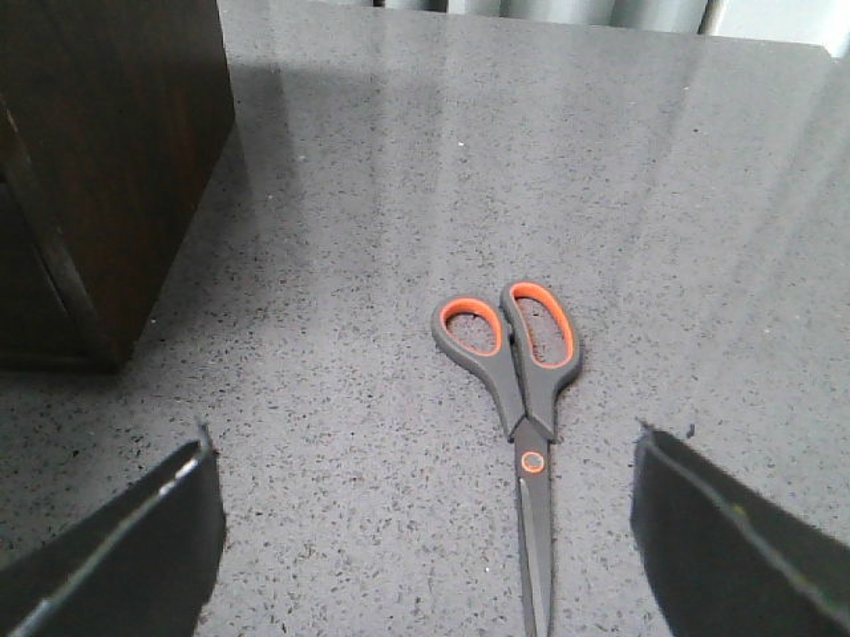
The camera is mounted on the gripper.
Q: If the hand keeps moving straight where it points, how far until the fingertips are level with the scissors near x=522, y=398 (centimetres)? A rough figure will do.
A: Approx. 18 centimetres.
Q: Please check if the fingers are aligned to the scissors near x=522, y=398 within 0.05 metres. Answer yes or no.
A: No.
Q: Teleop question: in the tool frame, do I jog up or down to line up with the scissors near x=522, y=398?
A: Down.
